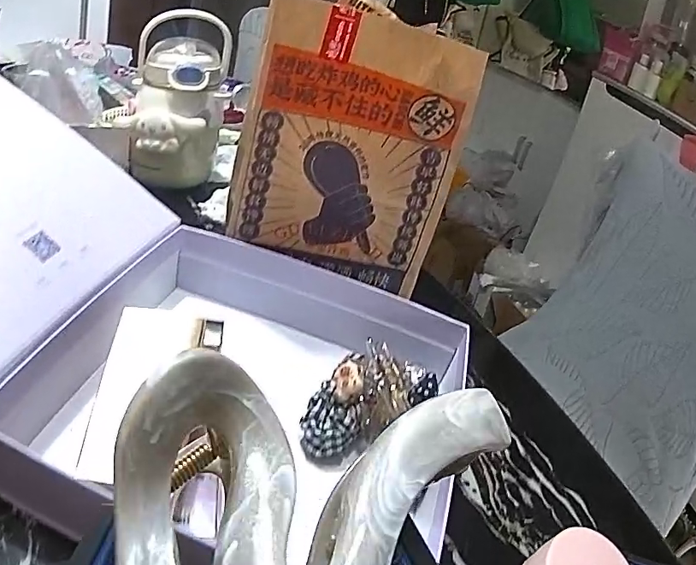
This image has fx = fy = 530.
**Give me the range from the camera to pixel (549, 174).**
~2.14 m.

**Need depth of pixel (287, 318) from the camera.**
~0.39 m.

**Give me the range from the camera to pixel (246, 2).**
~2.79 m.

